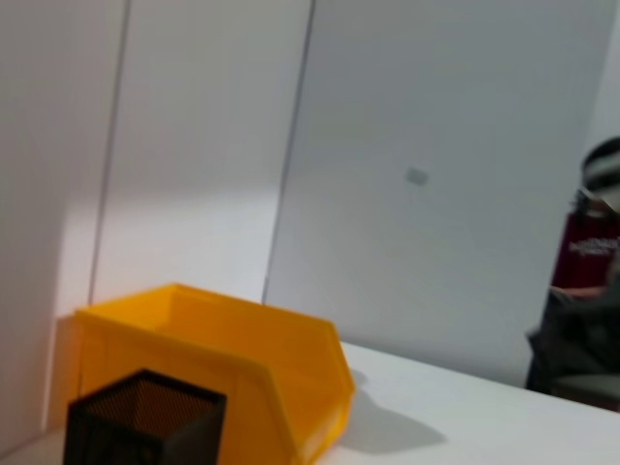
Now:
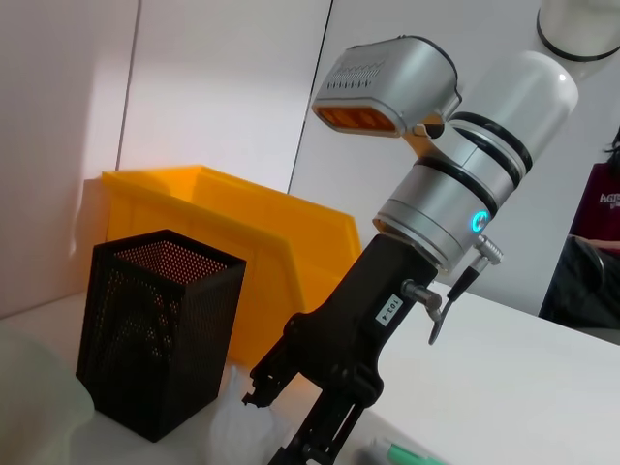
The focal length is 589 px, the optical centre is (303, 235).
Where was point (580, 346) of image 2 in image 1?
[571, 420]
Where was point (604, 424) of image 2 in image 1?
out of view
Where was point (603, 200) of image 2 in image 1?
[572, 247]
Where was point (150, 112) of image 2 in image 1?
[120, 240]
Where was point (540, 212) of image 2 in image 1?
[512, 287]
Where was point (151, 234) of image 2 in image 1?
[128, 379]
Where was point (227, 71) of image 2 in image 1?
[193, 186]
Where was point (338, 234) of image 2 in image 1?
[317, 342]
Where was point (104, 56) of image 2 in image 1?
[70, 198]
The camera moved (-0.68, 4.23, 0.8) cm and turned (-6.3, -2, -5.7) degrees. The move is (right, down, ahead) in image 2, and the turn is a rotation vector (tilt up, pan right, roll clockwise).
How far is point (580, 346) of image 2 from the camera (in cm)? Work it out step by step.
In image 1: (571, 420)
Lens distortion: small
With the camera's turn undone = (571, 420) rotated by (6.3, 2, 5.7) degrees = (571, 379)
Parallax in y = 379 − 346 = 33 px
Pixels from centre = 379 − 235 = 144 px
Depth = (focal length × move down − pixels from centre × move ahead) / parallax = (589 × 4.23 − 144 × 0.8) / 33 = (2491.47 − 115.2) / 33 = 2376.27 / 33 = 72.0 cm
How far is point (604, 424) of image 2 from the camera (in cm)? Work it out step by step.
In image 1: out of view, so can't triangulate
Depth by eye ≈ 53.8 cm
